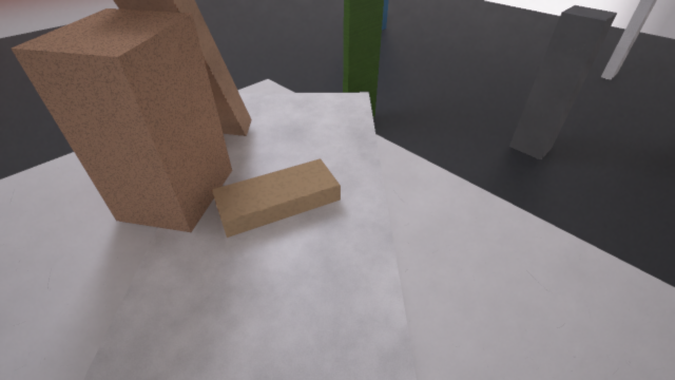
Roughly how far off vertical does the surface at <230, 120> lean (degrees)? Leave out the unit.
23
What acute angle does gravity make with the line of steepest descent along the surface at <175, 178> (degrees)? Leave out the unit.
1
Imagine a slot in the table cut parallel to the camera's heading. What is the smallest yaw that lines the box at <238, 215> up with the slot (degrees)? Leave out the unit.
64
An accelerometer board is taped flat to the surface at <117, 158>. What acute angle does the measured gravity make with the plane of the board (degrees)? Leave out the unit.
0
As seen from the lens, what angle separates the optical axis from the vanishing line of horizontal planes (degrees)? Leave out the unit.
42
